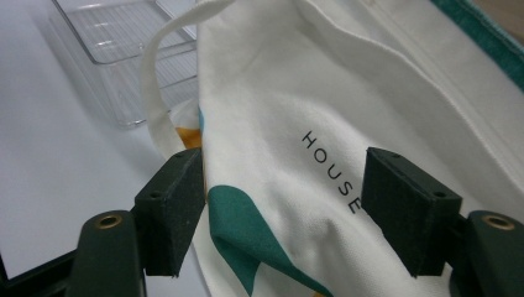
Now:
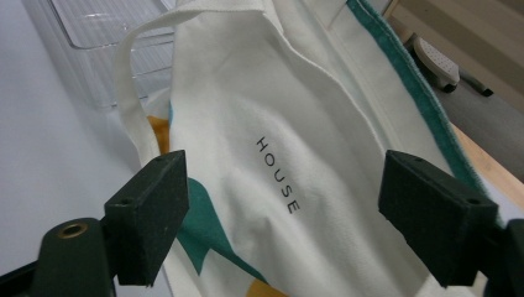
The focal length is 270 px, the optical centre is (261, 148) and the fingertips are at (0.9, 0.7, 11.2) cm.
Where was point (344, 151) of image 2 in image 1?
[408, 134]
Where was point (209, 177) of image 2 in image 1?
[252, 184]
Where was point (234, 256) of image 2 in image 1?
[293, 270]
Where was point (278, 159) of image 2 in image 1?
[331, 152]
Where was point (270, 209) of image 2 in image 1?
[329, 211]
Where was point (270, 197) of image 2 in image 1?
[325, 198]
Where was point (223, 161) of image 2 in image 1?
[264, 164]
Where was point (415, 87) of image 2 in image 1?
[496, 46]
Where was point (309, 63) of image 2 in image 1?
[360, 39]
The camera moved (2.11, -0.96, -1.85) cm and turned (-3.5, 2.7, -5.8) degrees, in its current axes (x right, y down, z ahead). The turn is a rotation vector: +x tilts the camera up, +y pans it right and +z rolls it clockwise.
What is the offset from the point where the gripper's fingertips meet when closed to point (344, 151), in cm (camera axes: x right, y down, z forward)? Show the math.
Match in image 1: (408, 134)
Lens distortion: small
Corrected for the turn = (408, 134) rotated by (3.5, -2.7, 5.8) degrees = (394, 132)
Disparity in x = 394 - 344 = 50 px
Pixels from centre = 394 - 261 = 133 px
Depth = (focal length * move right - pixels from centre * move ahead) / disparity = (270 * 2.11 - 133 * (-1.85)) / 50 = (569.7 - (-246.05)) / 50 = 815.75 / 50 = 16.3 cm
Right of the camera = (x - centre x) * depth / focal length = (344 - 261) * 16.3 / 270 = 5.0 cm
Down from the camera = (y - centre y) * depth / focal length = (151 - 148) * 16.3 / 270 = 0.2 cm
Offset = (right, down, depth) - fingertips = (5.0, 0.2, 16.3) - (0.9, 0.7, 11.2) = (4.1, -0.5, 5.1) cm
Is that point where the fingertips would close? no
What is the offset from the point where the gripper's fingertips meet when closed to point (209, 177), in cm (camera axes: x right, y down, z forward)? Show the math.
Match in image 1: (252, 184)
Lens distortion: small
Corrected for the turn = (252, 184) rotated by (3.5, -2.7, 5.8) degrees = (237, 166)
Disparity in x = 237 - 209 = 28 px
Pixels from centre = 237 - 261 = -24 px
Depth = (focal length * move right - pixels from centre * move ahead) / disparity = (270 * 2.11 - (-24) * (-1.85)) / 28 = (569.7 - 44.4) / 28 = 525.3 / 28 = 18.8 cm
Right of the camera = (x - centre x) * depth / focal length = (209 - 261) * 18.8 / 270 = -3.6 cm
Down from the camera = (y - centre y) * depth / focal length = (177 - 148) * 18.8 / 270 = 2.0 cm
Offset = (right, down, depth) - fingertips = (-3.6, 2.0, 18.8) - (0.9, 0.7, 11.2) = (-4.5, 1.3, 7.6) cm
Is that point where the fingertips would close? no
